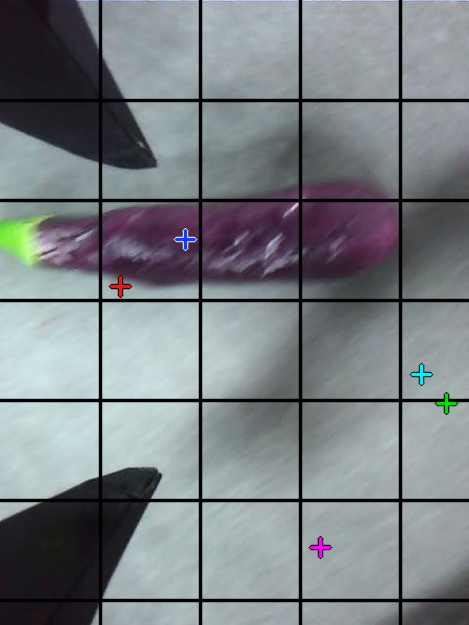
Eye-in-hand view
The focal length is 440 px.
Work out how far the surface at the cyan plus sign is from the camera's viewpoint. Roughly 20.7 centimeters from the viewpoint.
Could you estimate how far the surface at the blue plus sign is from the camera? Maybe 17.8 centimeters.
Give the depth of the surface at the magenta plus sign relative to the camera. Somewhere near 20.3 centimeters.
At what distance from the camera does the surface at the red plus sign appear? The depth is 21.3 centimeters.
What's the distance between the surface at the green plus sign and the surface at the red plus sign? Estimated: 16.2 centimeters.
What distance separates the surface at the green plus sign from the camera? 20.5 centimeters from the camera.
